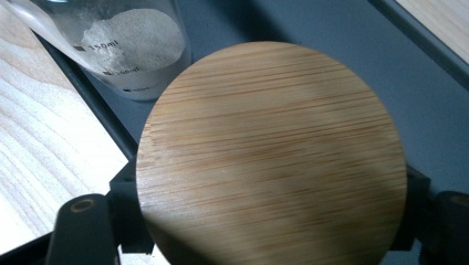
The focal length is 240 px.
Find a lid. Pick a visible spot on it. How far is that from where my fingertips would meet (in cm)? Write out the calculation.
Where the fingertips would meet: at (253, 146), depth ~ 11.2 cm
Lid: at (270, 154), depth ~ 5.6 cm
Ahead = object depth - fingertip depth = 5.6 - 11.2 = -5.6 cm
Right of the fingertips ~ 0.0 cm
Down from the fingertips ~ -0.2 cm
Total distance = sqrt(ahead**2 + right**2 + down**2) = sqrt((-5.6)**2 + 0.0**2 + (-0.2)**2) = 5.6 cm
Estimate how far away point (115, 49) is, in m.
0.097
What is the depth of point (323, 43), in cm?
16.3
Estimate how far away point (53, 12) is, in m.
0.075
